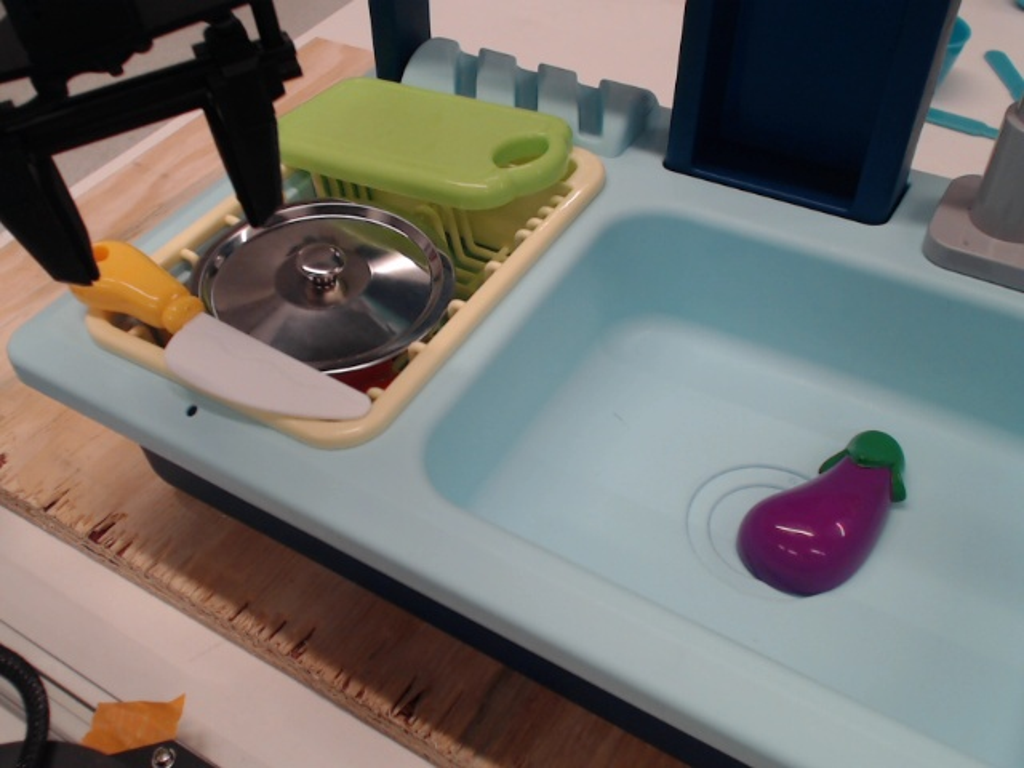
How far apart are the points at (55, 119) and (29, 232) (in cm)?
3.2
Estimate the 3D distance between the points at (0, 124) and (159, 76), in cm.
4.2
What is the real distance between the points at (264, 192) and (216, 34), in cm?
4.5
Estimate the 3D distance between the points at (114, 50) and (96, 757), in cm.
18.7
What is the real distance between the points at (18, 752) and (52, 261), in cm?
13.6
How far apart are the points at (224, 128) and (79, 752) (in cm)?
17.5
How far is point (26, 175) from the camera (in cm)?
25.2
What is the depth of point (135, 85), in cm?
26.2
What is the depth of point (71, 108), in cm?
25.7
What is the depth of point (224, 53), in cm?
26.1
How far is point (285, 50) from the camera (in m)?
0.268
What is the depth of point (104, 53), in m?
0.240
